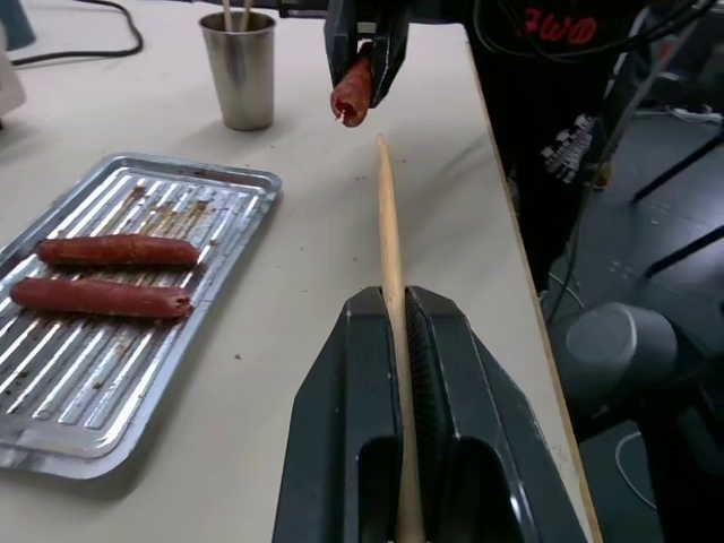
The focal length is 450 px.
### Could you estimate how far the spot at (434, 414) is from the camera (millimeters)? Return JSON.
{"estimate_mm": 64}

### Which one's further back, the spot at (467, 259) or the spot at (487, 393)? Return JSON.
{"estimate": "spot at (467, 259)"}

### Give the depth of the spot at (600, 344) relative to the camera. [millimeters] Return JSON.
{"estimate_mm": 395}

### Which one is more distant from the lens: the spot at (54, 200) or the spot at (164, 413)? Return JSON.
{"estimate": "spot at (54, 200)"}

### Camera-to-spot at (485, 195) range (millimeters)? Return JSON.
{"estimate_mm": 334}

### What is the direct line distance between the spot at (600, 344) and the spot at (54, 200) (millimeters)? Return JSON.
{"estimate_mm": 444}

